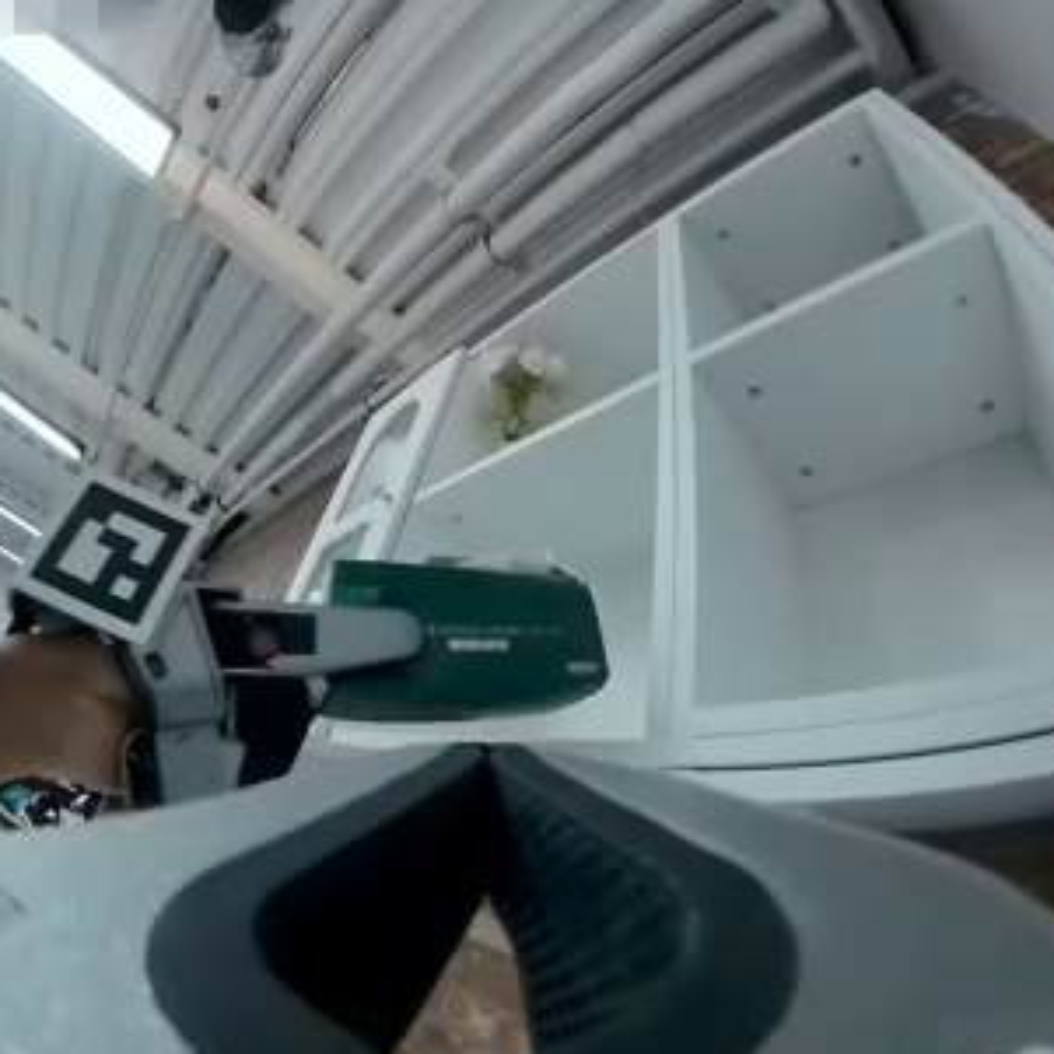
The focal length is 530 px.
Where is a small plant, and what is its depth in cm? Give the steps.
Pixel: (527, 379)
Endpoints: (496, 432), (538, 347)
Apparent span = √((538 − 496)² + (432 − 347)²) = 95 px
True span ≈ 14.9 cm
Distance = focal length × true span / apparent span = 530 × 14.9 / 95 = 83.1 cm
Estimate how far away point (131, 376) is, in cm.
296.3
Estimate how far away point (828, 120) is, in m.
0.496
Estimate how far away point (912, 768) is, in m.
0.174
